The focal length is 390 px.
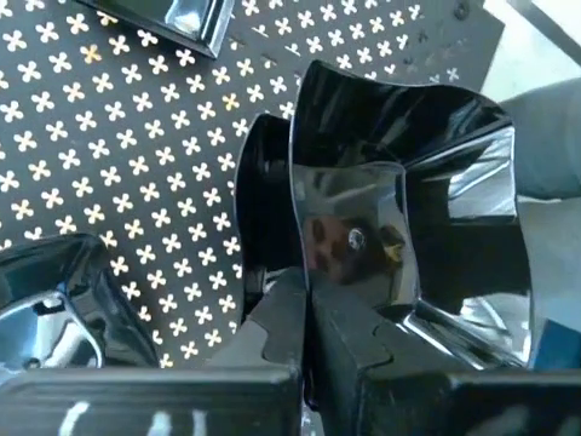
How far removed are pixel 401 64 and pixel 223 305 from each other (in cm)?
14.2

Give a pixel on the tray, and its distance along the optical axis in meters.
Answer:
(64, 133), 0.145 meters

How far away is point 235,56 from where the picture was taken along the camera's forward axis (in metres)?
0.165

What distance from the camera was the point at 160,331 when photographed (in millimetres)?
164

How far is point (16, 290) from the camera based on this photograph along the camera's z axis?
134 millimetres

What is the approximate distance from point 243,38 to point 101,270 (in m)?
0.112

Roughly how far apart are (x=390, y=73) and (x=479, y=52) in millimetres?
55

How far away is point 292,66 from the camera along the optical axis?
174mm

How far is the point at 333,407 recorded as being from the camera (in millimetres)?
75

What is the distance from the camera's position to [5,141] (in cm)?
13.8

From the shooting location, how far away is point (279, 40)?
17.1 centimetres

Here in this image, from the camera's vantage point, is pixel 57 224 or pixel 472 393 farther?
pixel 57 224

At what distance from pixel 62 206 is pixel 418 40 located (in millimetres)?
178

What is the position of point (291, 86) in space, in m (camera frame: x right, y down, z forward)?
(0.000, -0.059, 0.175)

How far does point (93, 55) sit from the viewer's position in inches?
5.75

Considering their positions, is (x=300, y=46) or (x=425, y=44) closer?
(x=300, y=46)

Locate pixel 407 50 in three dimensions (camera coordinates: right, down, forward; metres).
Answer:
(0.056, -0.081, 0.193)
